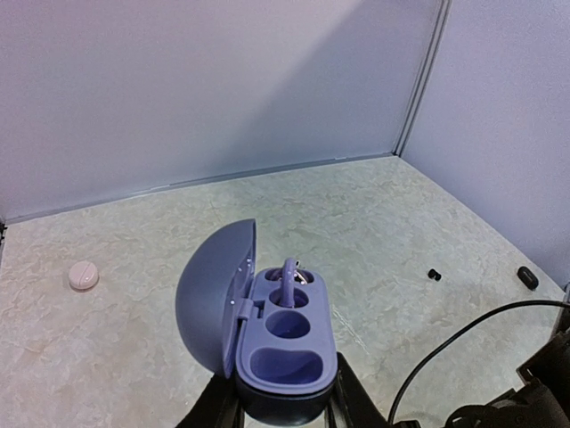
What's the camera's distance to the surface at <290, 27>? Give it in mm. 561
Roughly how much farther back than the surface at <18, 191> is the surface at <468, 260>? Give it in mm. 145
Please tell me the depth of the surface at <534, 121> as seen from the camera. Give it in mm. 601
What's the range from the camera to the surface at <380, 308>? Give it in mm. 450
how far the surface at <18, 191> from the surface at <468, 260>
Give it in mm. 957
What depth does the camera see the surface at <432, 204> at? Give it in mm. 752
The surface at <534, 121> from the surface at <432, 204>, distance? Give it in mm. 389
